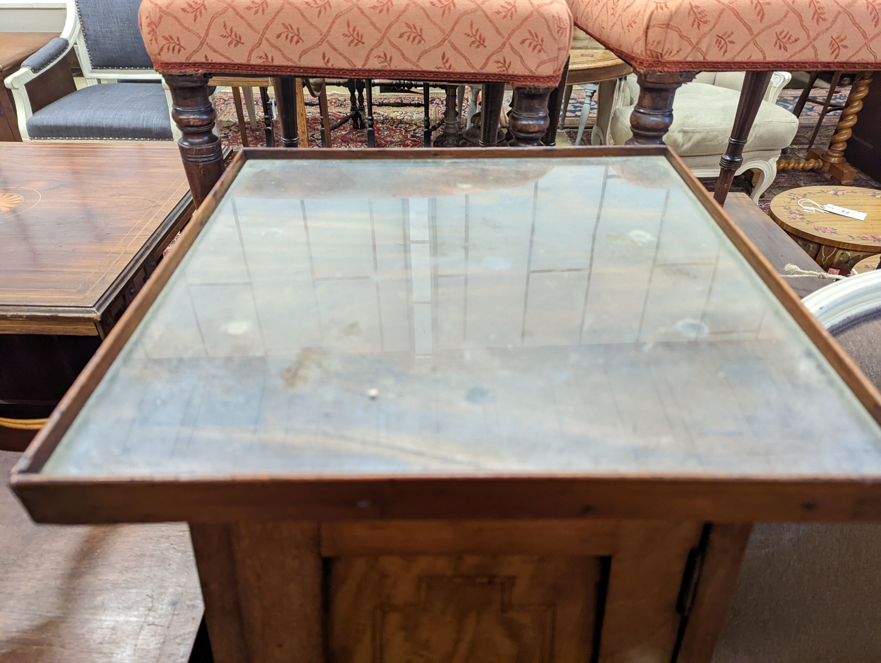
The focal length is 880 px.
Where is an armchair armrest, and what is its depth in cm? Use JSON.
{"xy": [39, 62], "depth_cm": 270.2}
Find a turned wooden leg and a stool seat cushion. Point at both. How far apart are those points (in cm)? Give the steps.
Turned wooden leg: pixel (740, 129), depth ≈ 189.9 cm
Stool seat cushion: pixel (712, 123), depth ≈ 267.1 cm
Difference in the image plane ≈ 26.4 cm
Depth difference = 267.1 − 189.9 = 77.2 cm
Straight-line distance = √(difference in the image plane² + depth difference²) = √(26.4² + 77.2²) = 81.6 cm
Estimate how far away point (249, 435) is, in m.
1.114
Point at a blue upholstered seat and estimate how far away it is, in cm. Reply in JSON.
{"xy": [107, 113], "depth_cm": 265.7}
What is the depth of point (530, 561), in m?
1.234
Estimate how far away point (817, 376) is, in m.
1.166
